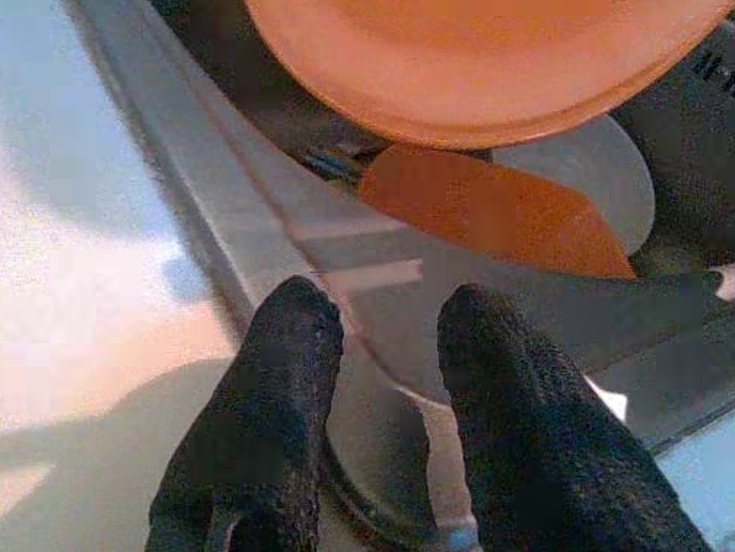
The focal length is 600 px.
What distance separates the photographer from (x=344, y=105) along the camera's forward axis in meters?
0.218

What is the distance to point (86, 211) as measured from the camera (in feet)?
0.479

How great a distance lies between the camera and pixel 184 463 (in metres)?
0.063

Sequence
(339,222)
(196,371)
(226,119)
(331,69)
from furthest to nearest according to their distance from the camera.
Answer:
(331,69) → (226,119) → (339,222) → (196,371)

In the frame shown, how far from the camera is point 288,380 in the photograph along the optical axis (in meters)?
0.073

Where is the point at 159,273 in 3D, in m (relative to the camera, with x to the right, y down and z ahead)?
(-0.050, 0.000, 0.138)

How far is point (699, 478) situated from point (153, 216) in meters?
0.148

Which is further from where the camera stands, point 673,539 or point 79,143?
point 79,143

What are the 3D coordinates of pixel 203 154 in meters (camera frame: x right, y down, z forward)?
(-0.047, -0.035, 0.165)

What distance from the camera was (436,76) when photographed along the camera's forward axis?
8.85 inches

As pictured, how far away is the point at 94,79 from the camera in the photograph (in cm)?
18.9

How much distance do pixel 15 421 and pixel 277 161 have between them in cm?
9.8

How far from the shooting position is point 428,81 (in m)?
0.225

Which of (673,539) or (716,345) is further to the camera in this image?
(716,345)

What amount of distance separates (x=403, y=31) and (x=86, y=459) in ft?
0.622

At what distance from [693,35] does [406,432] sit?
16.9cm

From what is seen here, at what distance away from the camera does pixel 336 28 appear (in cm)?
22.7

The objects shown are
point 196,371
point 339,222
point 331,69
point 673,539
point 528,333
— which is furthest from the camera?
point 331,69

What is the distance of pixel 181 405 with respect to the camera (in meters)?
0.116

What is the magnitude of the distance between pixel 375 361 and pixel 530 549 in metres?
0.062

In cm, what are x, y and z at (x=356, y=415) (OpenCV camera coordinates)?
(-0.2, 2.6, 11.0)

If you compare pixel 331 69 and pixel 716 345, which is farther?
pixel 331 69

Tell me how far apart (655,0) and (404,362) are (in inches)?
6.38
